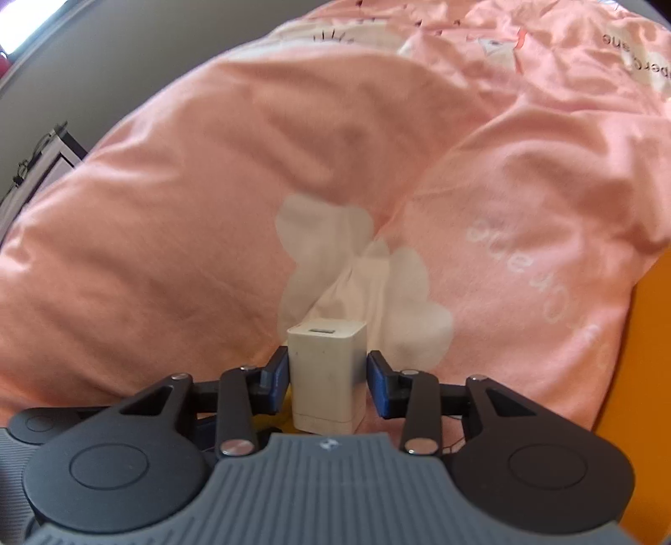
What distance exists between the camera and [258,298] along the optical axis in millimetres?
180

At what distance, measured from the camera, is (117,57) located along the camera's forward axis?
70.6 centimetres

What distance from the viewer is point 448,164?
7.84 inches

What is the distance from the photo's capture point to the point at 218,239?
0.165m

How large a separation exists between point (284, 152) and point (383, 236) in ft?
0.295

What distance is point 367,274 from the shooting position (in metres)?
0.212

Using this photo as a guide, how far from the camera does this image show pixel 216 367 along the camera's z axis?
17.6 cm

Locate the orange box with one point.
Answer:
(654, 377)

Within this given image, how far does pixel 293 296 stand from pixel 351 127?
0.122 m

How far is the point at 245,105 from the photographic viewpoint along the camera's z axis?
7.50 inches

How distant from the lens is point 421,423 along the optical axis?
0.216 feet

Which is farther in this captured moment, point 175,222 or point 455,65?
point 455,65

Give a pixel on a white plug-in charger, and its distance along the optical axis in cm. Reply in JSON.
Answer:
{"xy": [326, 385], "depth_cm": 12.4}

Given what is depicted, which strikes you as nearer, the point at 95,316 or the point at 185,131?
the point at 95,316

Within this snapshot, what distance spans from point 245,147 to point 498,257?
171mm

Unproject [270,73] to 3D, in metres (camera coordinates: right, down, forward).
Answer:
(-0.046, -0.158, 0.200)

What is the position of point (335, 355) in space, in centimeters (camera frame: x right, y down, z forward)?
(0.2, 2.9, 12.2)

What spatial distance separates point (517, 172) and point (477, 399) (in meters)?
0.166

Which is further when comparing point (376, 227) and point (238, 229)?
point (376, 227)
